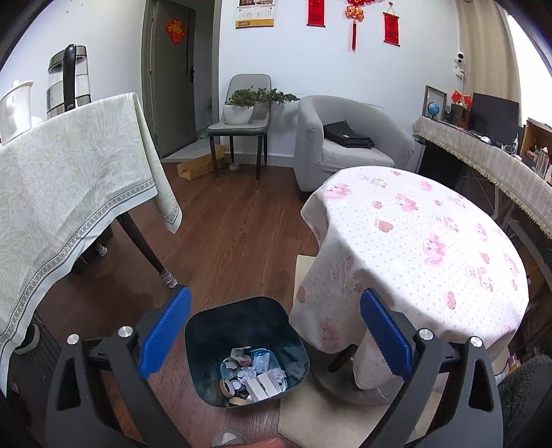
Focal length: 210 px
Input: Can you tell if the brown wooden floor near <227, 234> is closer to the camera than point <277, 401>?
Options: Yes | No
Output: No
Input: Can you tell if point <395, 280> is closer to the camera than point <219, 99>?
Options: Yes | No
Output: Yes
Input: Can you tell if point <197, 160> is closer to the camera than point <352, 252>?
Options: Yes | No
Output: No
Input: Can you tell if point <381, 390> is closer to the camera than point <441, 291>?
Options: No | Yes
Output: No
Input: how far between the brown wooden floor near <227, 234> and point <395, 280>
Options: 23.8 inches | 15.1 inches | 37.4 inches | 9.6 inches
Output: 37.4 inches
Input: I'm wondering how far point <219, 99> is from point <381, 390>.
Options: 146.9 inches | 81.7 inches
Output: 81.7 inches
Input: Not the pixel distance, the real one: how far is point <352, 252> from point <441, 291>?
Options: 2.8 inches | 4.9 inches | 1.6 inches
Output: 4.9 inches
